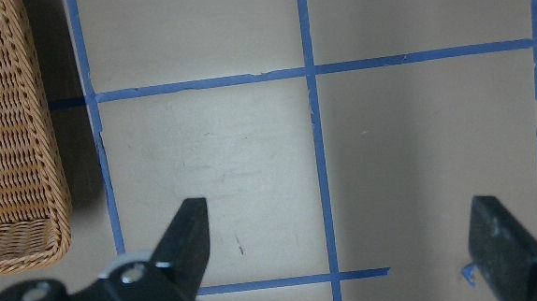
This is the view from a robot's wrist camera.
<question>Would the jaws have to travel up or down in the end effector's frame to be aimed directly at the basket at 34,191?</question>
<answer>down</answer>
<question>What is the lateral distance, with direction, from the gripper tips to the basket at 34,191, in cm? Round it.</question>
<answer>31 to the left</answer>
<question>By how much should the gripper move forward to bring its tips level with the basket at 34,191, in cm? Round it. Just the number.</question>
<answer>28</answer>
